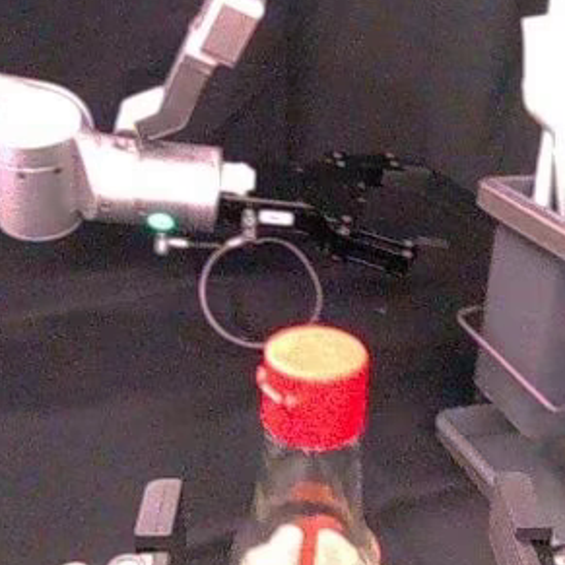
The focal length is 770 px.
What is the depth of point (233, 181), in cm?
49.7
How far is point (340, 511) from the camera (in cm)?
22.5
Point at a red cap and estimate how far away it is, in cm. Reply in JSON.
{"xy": [315, 367], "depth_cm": 20.5}
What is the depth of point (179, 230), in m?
0.504
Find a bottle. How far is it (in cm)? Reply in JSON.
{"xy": [307, 558], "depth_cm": 22.9}
